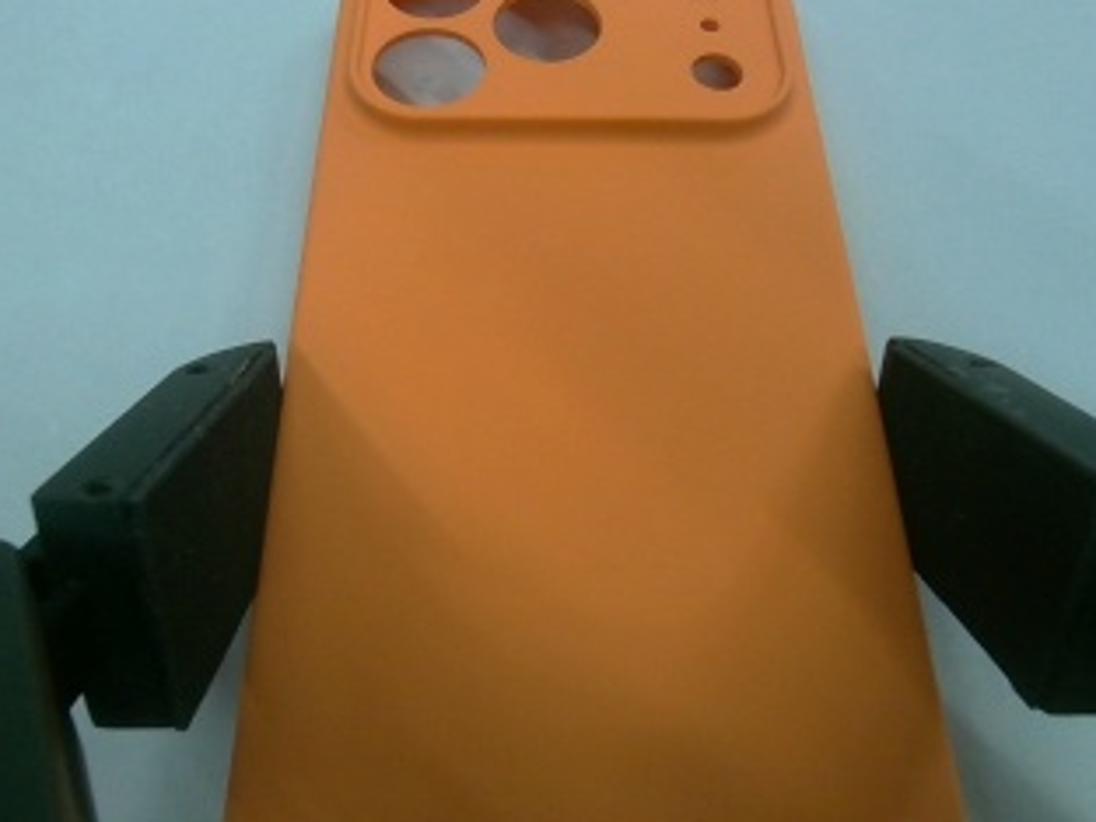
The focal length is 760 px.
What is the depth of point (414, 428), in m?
0.084
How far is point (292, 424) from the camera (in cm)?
8.5
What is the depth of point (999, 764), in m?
0.088
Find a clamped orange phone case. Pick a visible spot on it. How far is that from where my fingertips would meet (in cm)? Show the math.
Where the fingertips would meet: pixel (584, 446), depth ≈ 11.2 cm
Clamped orange phone case: pixel (590, 624), depth ≈ 7.6 cm
Ahead = object depth - fingertip depth = 7.6 - 11.2 = -3.6 cm
Right of the fingertips ≈ -0.2 cm
Down from the fingertips ≈ 1.6 cm
Total distance = √(ahead² + right² + down²) = √((-3.6)² + (-0.2)² + 1.6²) = 3.9 cm
